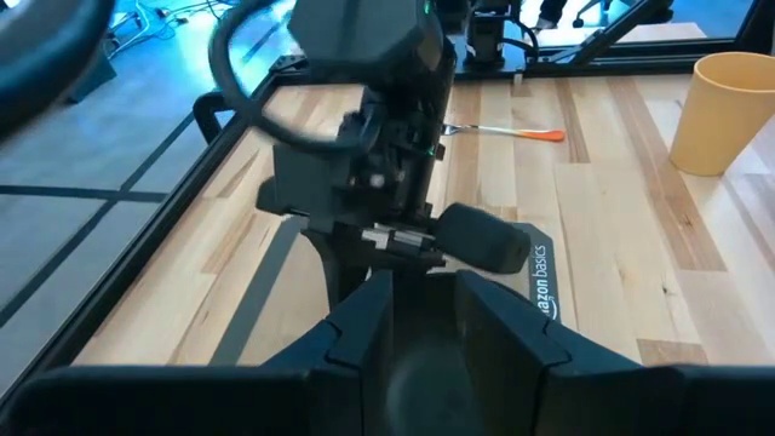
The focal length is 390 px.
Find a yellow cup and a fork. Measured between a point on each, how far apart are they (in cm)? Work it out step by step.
Yellow cup: at (730, 101), depth ≈ 35.8 cm
Fork: at (547, 135), depth ≈ 50.6 cm
Gap in the image plane ≈ 11.0 cm
Depth gap = 50.6 - 35.8 = 14.8 cm
Distance = √(gap in the image plane² + depth gap²) = √(11.0² + 14.8²) = 18.4 cm
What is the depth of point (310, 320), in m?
0.365
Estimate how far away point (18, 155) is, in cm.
241.5
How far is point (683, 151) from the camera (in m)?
0.424
